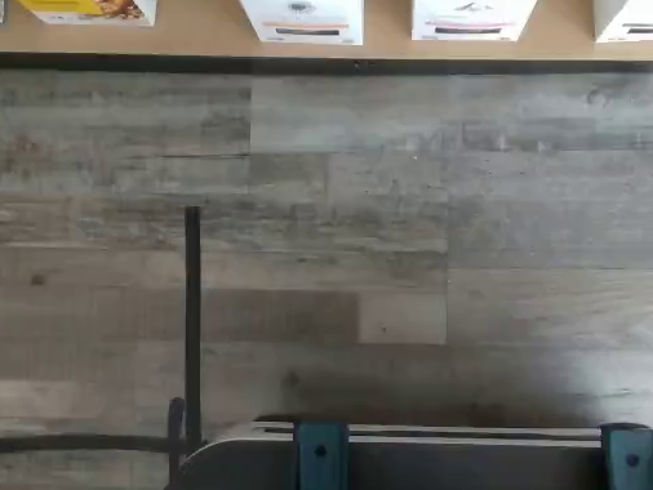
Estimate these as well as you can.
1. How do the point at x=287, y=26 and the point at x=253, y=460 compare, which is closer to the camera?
I'd say the point at x=253, y=460.
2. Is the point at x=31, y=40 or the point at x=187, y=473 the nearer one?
The point at x=187, y=473 is in front.
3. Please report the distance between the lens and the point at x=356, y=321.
Estimated at 94 cm.
